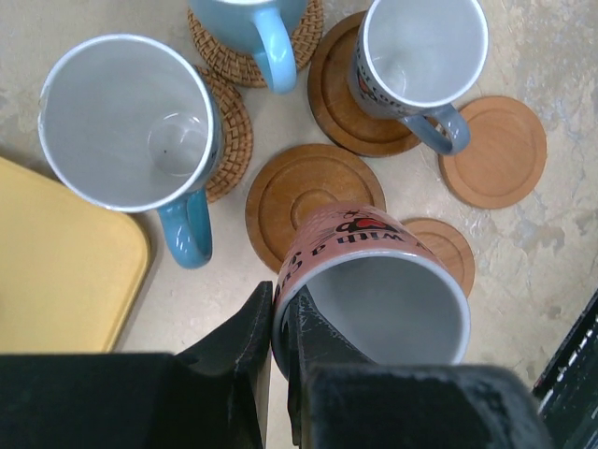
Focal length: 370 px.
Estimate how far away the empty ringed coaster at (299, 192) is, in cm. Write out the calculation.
Actual size ≈ 10.2 cm
Edges: (248, 229), (363, 163)
Apparent size = √((363 − 248)² + (229 − 163)²) = 133 px
Distance from the camera = focal length × actual size ÷ apparent size = 370 × 10.2 ÷ 133 = 28.4 cm
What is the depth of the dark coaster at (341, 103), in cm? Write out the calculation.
Actual size ≈ 9.9 cm
Edges: (327, 35), (378, 157)
Apparent size = √((378 − 327)² + (157 − 35)²) = 132 px
Distance from the camera = focal length × actual size ÷ apparent size = 370 × 9.9 ÷ 132 = 27.8 cm
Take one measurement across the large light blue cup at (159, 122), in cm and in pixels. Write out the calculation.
Actual size ≈ 7.9 cm
Edges: (102, 206), (196, 69)
Apparent size = √((196 − 102)² + (206 − 69)²) = 166 px
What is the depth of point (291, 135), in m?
0.283
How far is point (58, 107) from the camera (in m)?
0.173
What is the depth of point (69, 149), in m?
0.180
